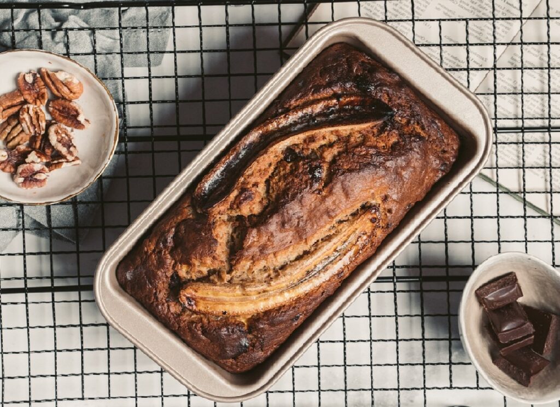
please estimate depth for the metal loaf pan at x=363, y=275 Answer: Roughly 49.2 cm.
If you stretched a string from the pecan half at x=62, y=84 straight to the metal loaf pan at x=363, y=275, how long would it be? Answer: Roughly 24.0 cm.
Tell me the distance between the camera and the baked loaf in pan at x=290, y=208. Answer: Roughly 46.9 cm from the viewpoint.
Where along the depth axis is the chocolate chunk at x=521, y=365, counting from the camera? Answer: I'd estimate 53.2 cm.
how far between the baked loaf in pan at x=290, y=208 and the chocolate chunk at x=521, y=365 Answer: They're about 20.1 cm apart.
From the camera, how far is the spot at pixel x=499, y=242? Answer: 56.4 cm.
